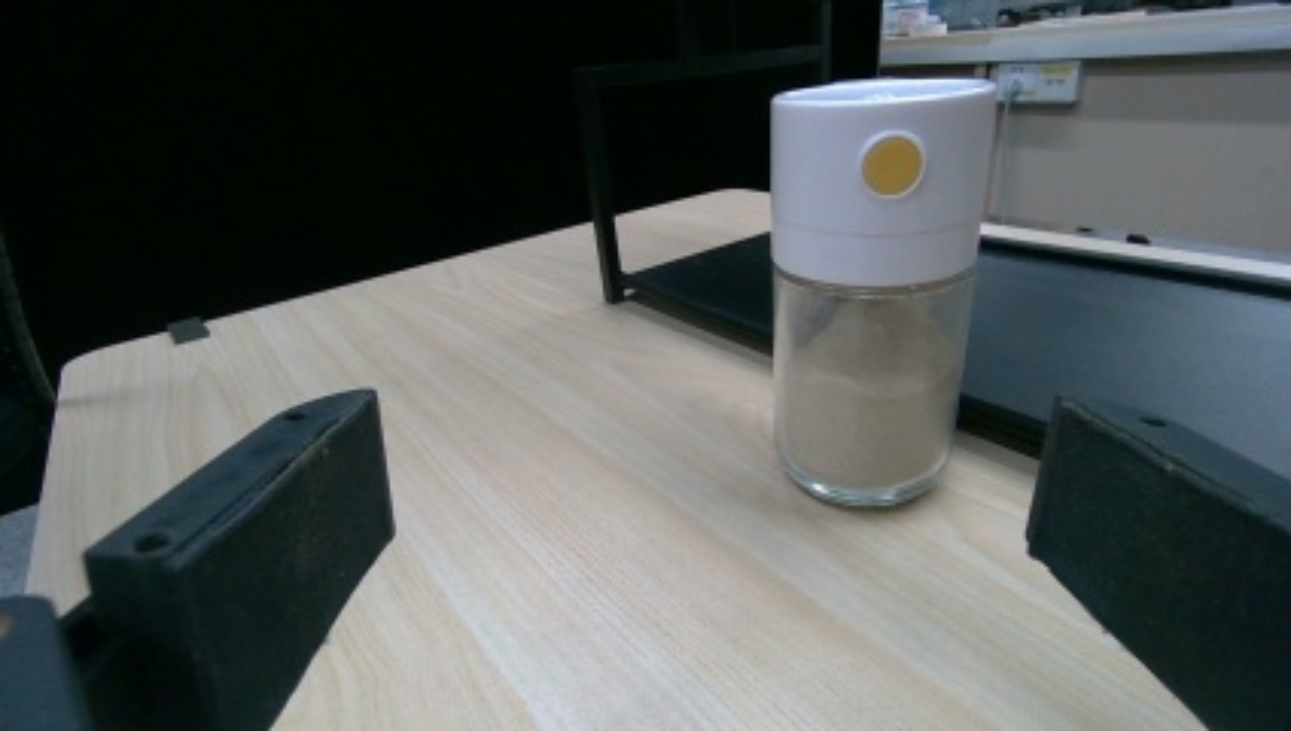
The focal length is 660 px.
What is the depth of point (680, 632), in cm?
17.9
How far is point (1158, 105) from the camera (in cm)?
122.6
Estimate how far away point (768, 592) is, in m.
0.188
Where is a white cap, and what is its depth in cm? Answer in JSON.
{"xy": [863, 226], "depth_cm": 17.9}
